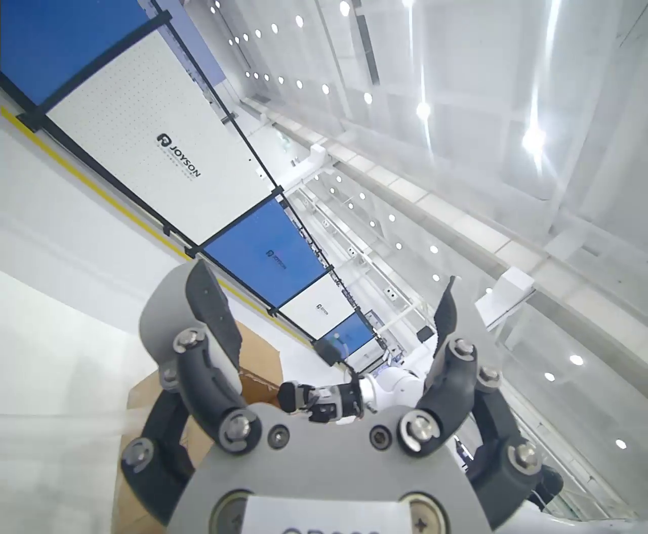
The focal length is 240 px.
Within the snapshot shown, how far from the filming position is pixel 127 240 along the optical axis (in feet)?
5.55

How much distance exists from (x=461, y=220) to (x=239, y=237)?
8.88 m

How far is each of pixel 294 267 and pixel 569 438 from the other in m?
11.27

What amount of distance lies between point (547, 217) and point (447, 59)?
6016 millimetres

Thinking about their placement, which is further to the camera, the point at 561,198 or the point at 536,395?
the point at 536,395

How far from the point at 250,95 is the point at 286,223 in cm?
1367.6

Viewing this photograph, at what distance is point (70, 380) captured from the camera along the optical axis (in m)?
0.36

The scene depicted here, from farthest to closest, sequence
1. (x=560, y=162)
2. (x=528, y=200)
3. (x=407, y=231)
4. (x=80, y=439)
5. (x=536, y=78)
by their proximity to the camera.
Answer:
(x=407, y=231)
(x=528, y=200)
(x=560, y=162)
(x=536, y=78)
(x=80, y=439)

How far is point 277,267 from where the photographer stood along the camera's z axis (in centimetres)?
316.2

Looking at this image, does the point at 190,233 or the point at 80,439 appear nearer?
the point at 80,439

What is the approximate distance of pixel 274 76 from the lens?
39.873 ft

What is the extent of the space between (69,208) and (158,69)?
1.09 m

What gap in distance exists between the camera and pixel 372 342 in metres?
5.92

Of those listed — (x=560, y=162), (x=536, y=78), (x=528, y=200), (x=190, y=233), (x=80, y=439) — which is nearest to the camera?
(x=80, y=439)

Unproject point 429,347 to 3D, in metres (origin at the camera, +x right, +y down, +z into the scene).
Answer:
(3.156, 2.589, 7.739)

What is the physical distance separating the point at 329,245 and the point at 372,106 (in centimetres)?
608.2

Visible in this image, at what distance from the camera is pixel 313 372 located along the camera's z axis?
3672mm

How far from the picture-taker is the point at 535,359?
872.3cm

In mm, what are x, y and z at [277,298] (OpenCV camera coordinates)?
(-767, 458, 3499)

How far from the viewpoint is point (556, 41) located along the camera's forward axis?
4.91m

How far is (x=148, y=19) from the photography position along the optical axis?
1.36 m

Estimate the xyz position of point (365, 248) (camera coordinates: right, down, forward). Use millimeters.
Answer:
(1583, -848, 11121)

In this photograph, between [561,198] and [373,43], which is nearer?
[561,198]
